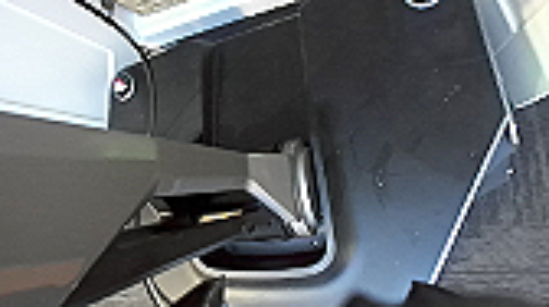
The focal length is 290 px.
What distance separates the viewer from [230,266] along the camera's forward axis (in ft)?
1.390

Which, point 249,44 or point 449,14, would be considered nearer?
point 449,14

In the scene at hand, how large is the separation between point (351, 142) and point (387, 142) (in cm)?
4.6

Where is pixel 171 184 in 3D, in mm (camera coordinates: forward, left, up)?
(159, 53, -16)

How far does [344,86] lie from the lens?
41.5 cm

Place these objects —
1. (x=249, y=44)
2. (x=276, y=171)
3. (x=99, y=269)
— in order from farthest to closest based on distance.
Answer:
(x=249, y=44), (x=276, y=171), (x=99, y=269)

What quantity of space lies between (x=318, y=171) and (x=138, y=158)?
0.269 metres

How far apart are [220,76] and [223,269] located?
0.344m

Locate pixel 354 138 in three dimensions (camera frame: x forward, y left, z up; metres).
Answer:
(0.396, -0.122, 0.024)

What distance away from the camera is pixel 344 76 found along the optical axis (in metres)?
0.418

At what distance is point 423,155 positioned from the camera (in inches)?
14.23

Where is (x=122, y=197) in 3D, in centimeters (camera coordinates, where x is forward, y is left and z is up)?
(12.4, 6.3, -1.8)

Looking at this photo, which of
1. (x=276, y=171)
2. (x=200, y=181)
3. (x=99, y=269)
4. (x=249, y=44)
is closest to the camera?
(x=99, y=269)

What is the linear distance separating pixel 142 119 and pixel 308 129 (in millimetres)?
324

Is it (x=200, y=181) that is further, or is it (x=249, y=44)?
(x=249, y=44)

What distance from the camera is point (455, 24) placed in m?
0.374

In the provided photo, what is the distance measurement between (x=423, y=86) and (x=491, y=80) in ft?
0.248

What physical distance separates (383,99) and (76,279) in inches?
15.31

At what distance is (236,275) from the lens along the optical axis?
1.310ft

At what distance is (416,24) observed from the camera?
1.289 ft

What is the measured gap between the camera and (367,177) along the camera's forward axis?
0.381 metres

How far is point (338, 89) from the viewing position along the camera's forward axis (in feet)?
1.372

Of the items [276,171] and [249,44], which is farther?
[249,44]
